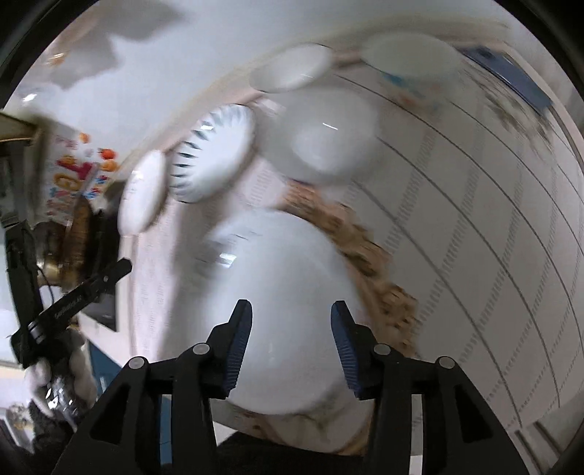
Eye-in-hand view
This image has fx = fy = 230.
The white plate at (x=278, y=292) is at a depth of 21.7 cm.
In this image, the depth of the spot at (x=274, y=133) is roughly 27.7 cm.
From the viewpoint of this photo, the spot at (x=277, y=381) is 19.3 cm away.
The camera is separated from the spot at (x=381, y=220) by 19.4 cm.
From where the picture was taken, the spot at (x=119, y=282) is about 43.7 cm away.
